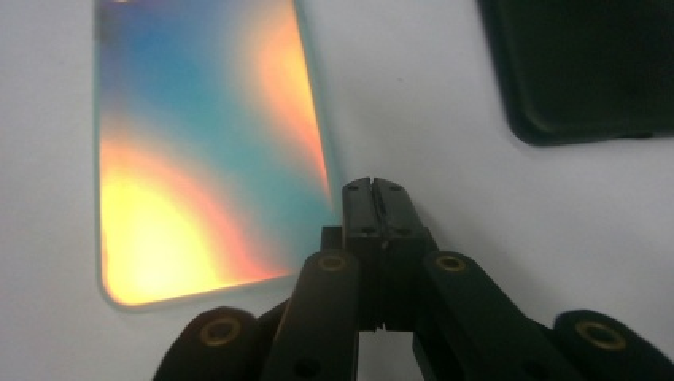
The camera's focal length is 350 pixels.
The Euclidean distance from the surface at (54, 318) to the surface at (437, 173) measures 5 inches.
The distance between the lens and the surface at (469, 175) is 5 inches.
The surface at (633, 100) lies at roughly 5 inches from the camera.
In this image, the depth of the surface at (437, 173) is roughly 5 inches.
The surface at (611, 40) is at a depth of 5 inches.
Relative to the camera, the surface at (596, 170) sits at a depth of 5 inches.
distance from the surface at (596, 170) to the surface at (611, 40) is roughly 2 inches
